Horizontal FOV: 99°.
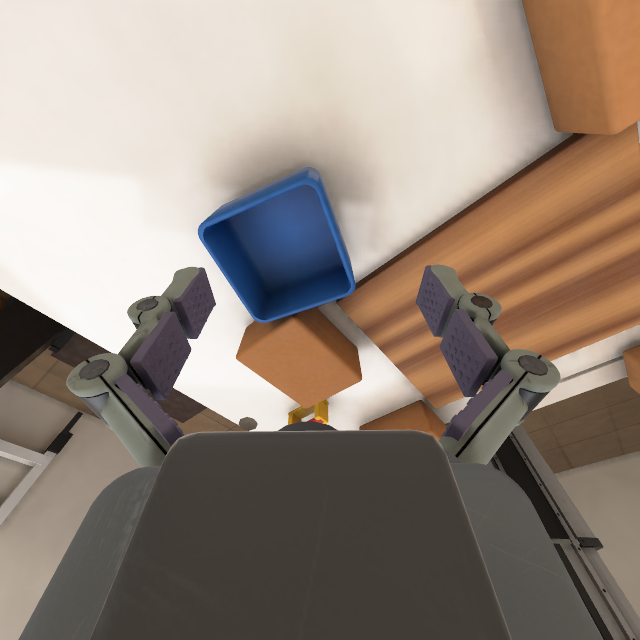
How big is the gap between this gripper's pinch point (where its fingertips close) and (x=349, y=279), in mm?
72

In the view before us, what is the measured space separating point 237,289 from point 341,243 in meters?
0.09

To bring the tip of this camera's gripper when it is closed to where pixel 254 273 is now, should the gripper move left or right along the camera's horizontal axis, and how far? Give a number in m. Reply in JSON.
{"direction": "left", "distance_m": 0.058}

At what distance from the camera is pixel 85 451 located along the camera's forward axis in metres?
1.75

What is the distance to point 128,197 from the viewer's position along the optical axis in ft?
0.71

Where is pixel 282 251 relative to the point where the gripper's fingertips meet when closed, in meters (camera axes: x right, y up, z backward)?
(-0.031, 0.042, -0.101)

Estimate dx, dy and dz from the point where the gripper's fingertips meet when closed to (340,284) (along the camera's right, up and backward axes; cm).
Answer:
(1.9, 1.1, -8.6)

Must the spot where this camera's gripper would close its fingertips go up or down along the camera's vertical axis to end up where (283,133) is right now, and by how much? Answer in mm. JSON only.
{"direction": "up", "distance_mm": 114}

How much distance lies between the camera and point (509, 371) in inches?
3.23

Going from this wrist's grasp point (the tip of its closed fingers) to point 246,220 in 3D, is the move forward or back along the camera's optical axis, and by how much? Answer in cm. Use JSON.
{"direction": "forward", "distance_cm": 8.5}

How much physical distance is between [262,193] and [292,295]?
90 mm

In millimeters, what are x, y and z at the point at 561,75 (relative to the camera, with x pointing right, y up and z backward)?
(141, 143, -158)

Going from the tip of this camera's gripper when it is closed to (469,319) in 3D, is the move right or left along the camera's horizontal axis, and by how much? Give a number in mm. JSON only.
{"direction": "right", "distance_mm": 58}

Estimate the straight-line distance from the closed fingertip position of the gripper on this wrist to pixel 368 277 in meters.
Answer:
0.12

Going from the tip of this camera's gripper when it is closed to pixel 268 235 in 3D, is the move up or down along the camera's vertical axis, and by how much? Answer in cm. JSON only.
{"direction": "up", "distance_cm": 5.4}

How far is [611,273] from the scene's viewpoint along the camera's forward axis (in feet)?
0.80

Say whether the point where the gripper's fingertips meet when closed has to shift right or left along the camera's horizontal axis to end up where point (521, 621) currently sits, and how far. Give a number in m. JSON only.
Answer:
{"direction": "right", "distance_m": 0.027}

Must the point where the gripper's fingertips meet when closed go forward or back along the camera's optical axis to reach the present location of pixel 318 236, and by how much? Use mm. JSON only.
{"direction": "forward", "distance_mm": 93}

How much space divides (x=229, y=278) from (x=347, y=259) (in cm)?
9.0

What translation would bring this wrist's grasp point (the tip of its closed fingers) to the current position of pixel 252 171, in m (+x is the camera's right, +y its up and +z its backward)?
(-0.049, 0.094, -0.067)
